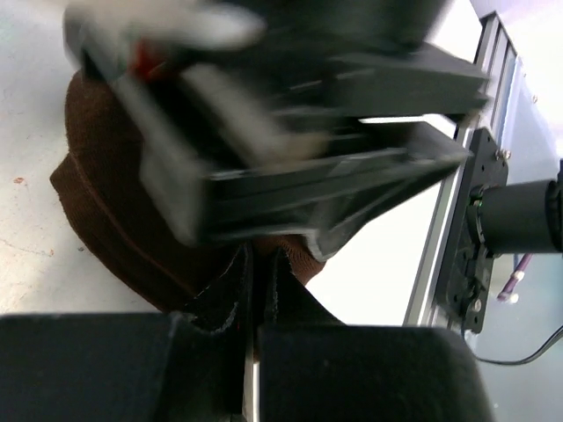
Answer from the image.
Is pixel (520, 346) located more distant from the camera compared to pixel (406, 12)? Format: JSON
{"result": true}

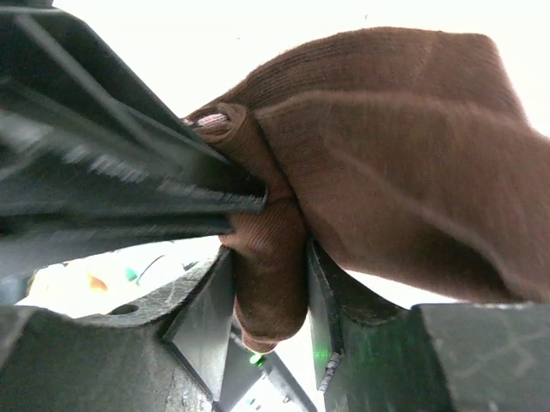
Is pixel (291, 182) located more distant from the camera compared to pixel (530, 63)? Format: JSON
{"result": true}

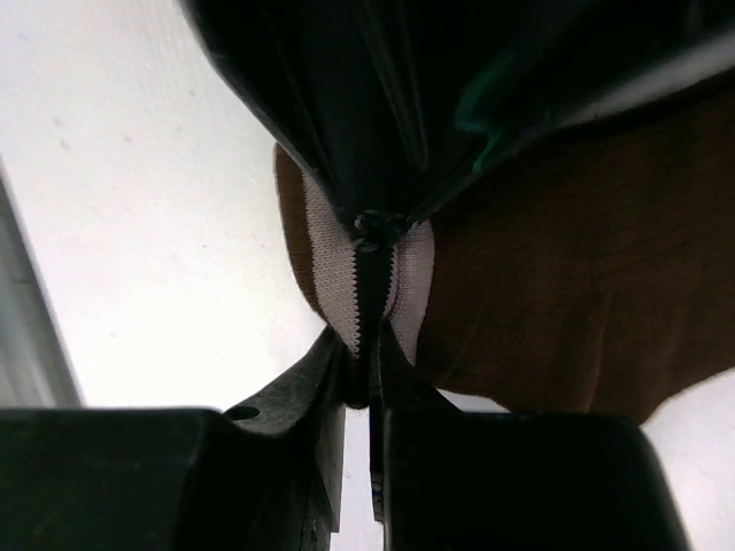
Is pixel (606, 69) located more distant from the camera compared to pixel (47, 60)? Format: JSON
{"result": false}

